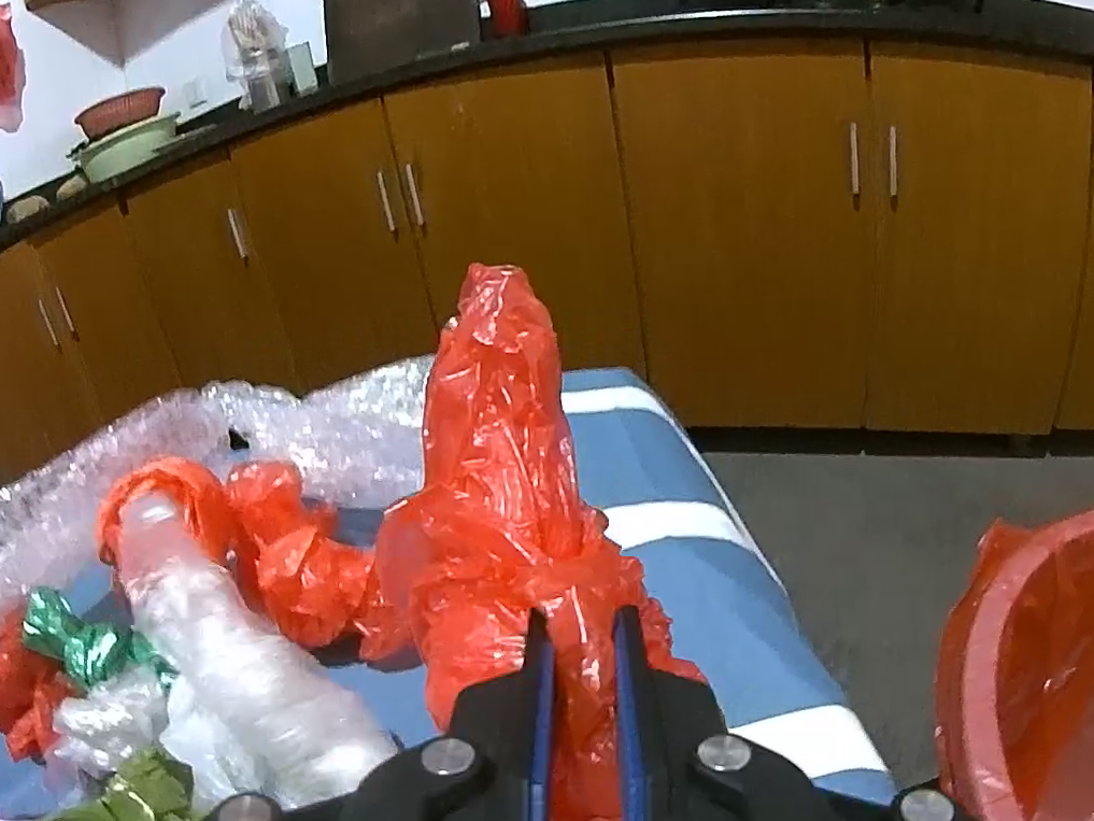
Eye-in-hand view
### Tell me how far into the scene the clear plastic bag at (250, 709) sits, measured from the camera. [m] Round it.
0.19 m

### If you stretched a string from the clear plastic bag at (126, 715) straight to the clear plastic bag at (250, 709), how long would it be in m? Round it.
0.07 m

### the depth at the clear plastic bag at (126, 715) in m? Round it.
0.20 m

